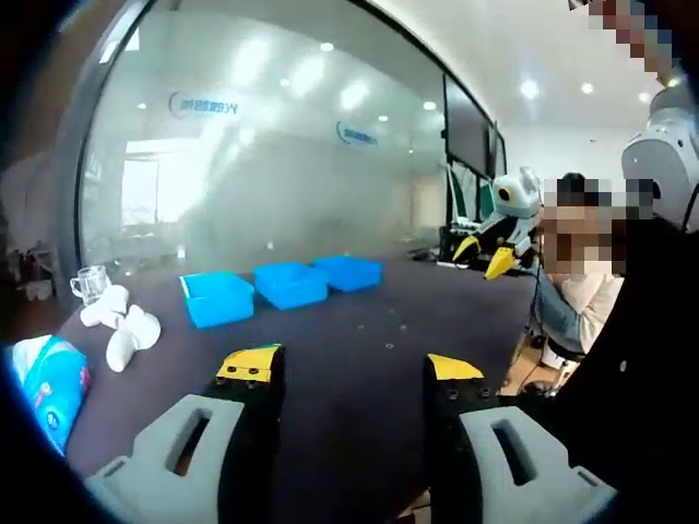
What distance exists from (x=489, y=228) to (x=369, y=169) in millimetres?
746

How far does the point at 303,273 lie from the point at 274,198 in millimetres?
323

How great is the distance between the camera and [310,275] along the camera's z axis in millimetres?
505

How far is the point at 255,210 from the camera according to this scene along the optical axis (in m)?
0.671

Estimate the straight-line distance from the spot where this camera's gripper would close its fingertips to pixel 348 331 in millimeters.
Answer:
217

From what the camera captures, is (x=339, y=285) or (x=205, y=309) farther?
(x=339, y=285)

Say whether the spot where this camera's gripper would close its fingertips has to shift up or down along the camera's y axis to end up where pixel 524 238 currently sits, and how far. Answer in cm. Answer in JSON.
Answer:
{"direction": "up", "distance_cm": 6.9}

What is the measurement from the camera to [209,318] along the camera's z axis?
0.300 metres

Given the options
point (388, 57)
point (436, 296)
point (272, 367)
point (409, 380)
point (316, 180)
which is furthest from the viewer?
point (388, 57)

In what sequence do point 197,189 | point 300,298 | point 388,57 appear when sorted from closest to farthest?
point 300,298, point 197,189, point 388,57

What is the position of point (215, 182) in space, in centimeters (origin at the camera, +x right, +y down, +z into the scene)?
(-41.2, -20.1, 56.9)

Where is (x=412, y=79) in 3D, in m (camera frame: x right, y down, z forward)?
(0.353, -1.090, 1.140)

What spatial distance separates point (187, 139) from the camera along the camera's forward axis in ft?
1.564

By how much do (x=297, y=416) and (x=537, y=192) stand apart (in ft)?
1.371

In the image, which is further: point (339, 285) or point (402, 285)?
point (402, 285)

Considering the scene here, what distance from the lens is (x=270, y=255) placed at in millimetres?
731

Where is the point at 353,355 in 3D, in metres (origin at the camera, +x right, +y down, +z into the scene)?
(-0.004, 0.129, 0.269)

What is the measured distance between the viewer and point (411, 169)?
1.204 m

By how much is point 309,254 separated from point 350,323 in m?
0.517

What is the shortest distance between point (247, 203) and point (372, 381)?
0.628 m

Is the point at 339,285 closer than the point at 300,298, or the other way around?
the point at 300,298

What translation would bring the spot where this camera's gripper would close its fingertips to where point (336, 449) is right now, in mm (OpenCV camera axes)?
(-12, 101, 4)

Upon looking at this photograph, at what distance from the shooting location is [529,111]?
6.682 ft

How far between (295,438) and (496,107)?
3374 mm

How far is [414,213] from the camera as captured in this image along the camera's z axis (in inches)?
50.19

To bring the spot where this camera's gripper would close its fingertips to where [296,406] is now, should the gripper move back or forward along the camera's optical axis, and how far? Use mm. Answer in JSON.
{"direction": "forward", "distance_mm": 50}

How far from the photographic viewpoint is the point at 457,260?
346mm
